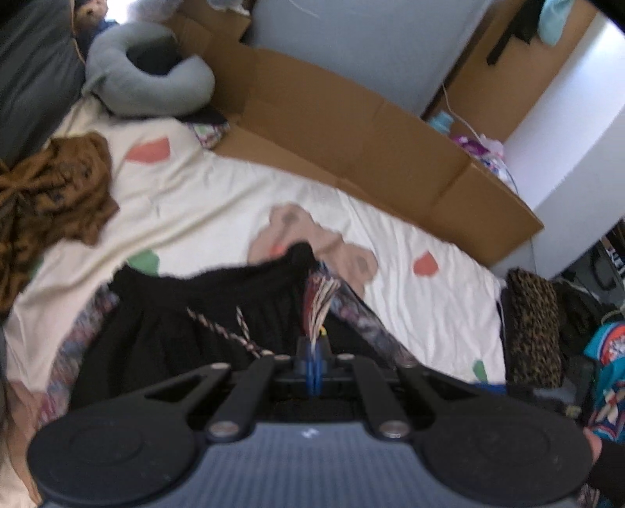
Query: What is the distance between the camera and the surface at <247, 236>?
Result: about 413 mm
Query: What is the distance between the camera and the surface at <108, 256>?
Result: about 315 mm
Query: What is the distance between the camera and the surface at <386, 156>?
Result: about 544 mm
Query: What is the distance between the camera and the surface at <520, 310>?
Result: about 486 mm
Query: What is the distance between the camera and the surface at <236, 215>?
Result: about 425 mm
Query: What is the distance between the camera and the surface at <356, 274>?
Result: about 446 mm
